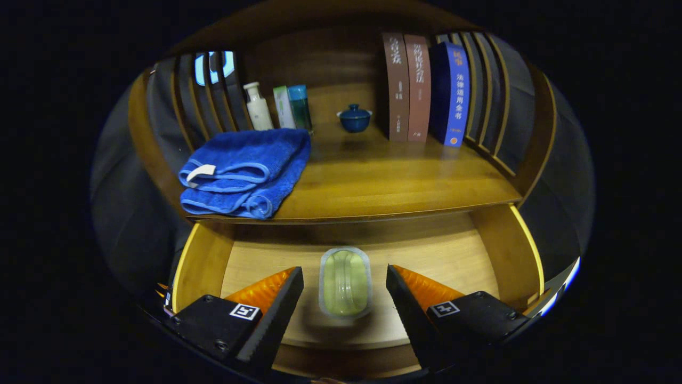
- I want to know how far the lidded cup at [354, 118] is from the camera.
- Approximately 305 millimeters.
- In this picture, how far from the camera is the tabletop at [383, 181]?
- I'd say 218 millimeters.
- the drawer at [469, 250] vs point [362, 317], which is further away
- The drawer at [469, 250], it's more distant.
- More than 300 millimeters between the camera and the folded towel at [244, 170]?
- no
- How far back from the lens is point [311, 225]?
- Somewhere near 320 millimeters.
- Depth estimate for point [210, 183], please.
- It's roughly 176 millimeters from the lens.
